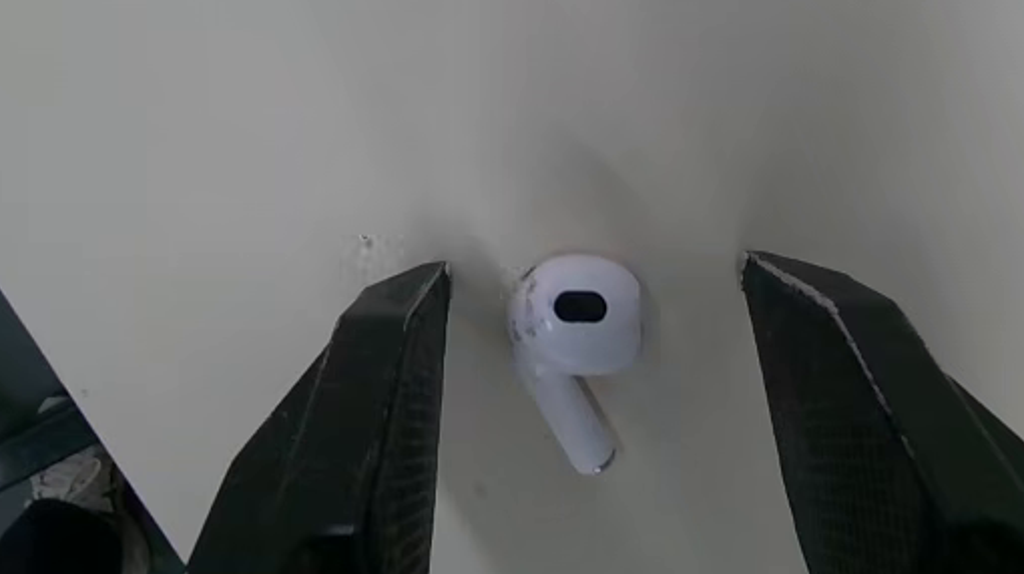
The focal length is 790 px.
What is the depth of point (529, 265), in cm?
10.4
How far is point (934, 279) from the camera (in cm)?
10.2
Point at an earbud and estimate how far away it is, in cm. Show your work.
Location: (573, 336)
Edges: (519, 364), (631, 364)
Span in the image = 631 - 519 = 112 px
Real span ≈ 1.5 cm
Depth = focal length × real span / span in the image = 790 × 1.5 / 112 = 10.6 cm
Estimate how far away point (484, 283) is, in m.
0.105
